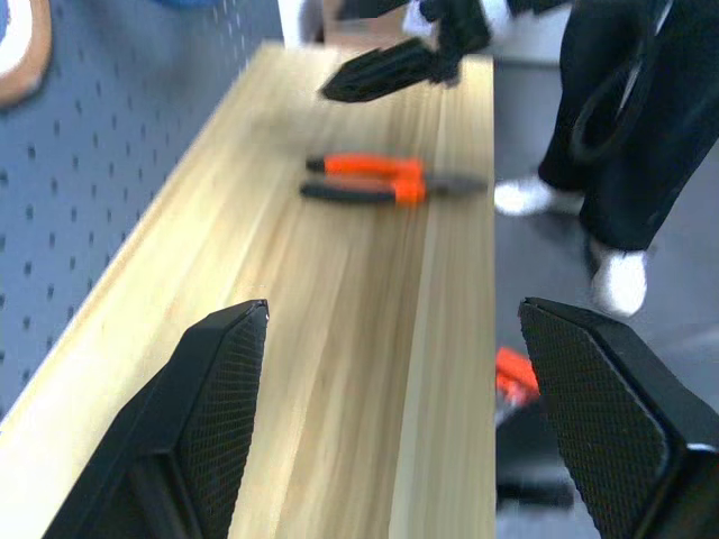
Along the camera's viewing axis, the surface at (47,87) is 25.0 centimeters out.
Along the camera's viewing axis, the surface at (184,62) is 38.1 centimeters out.
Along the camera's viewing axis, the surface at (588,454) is 7.5 centimeters out.
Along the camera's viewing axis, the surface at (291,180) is 38.4 centimeters out.
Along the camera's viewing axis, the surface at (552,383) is 9.0 centimeters out.
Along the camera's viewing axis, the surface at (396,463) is 24.2 centimeters out.
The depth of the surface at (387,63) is 25.9 centimeters.
